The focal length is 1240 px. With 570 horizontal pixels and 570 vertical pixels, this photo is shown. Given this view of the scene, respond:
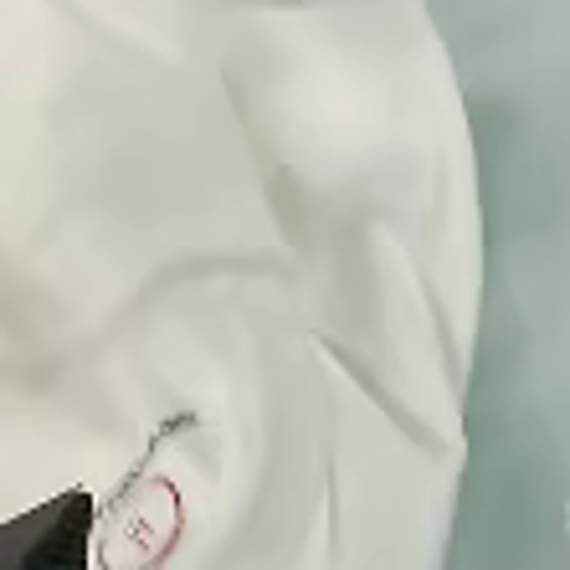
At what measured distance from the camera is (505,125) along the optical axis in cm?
32.1

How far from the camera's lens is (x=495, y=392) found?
0.32 metres

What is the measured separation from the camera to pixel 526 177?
0.32 metres

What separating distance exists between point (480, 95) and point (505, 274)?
4.7 cm

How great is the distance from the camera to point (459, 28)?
32.4 centimetres

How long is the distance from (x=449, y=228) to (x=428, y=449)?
0.184 ft

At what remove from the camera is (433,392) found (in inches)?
11.65

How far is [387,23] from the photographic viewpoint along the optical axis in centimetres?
31.3

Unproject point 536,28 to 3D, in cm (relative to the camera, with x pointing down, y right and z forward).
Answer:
(-6.7, 6.5, 32.2)

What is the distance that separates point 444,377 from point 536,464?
0.04 metres

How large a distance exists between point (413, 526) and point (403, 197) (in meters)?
0.08

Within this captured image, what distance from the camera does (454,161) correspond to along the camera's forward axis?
0.31 m

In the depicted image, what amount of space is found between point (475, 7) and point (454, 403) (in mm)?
105

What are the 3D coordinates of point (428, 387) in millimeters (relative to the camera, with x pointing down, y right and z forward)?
(25, 35, 296)

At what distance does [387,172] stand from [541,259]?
0.05 meters

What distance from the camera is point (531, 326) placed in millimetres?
316

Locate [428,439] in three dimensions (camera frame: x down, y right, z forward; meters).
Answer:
(0.037, 0.034, 0.293)

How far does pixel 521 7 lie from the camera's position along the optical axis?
1.058ft
